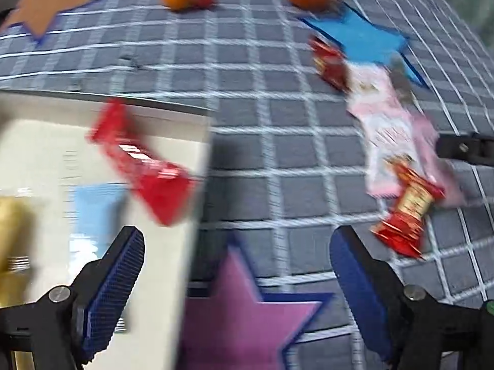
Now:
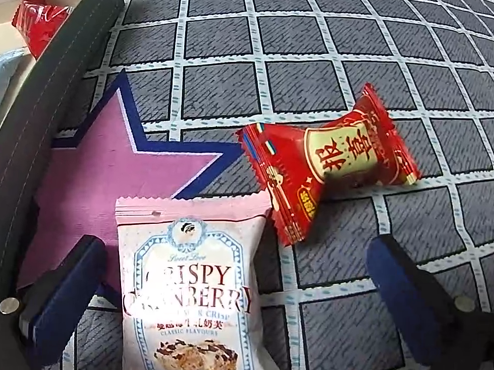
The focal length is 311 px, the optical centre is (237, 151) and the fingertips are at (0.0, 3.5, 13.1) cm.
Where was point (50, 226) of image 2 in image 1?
[204, 360]
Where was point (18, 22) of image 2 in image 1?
[102, 145]
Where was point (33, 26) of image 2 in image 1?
[142, 177]
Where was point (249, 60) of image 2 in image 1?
[331, 223]
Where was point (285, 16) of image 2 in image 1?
[352, 174]
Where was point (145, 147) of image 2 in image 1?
[263, 299]
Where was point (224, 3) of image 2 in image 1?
[301, 153]
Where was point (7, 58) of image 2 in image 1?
[110, 198]
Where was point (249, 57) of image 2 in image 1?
[330, 219]
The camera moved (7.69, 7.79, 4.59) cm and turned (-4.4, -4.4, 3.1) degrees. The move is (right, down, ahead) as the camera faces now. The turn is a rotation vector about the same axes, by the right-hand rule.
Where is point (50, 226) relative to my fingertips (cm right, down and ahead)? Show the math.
In image 1: (204, 360)
Lens distortion: too large to triangulate
Depth by eye ≈ 11.4 cm
Right of the camera ≈ -8.0 cm
Down from the camera ≈ 3.3 cm
From the fingertips = (right, down, depth) - fingertips = (-8.0, 3.3, 11.4) - (0.0, 3.5, 13.1) = (-8.0, -0.2, -1.7) cm
Would the fingertips close on that exact spot? no
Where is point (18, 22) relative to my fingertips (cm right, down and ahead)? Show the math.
In image 1: (102, 145)
Lens distortion: too large to triangulate
Depth by eye ≈ 16.0 cm
Right of the camera ≈ -14.9 cm
Down from the camera ≈ -8.8 cm
From the fingertips = (right, down, depth) - fingertips = (-14.9, -8.8, 16.0) - (0.0, 3.5, 13.1) = (-14.9, -12.3, 2.9) cm
Would the fingertips close on that exact spot? no
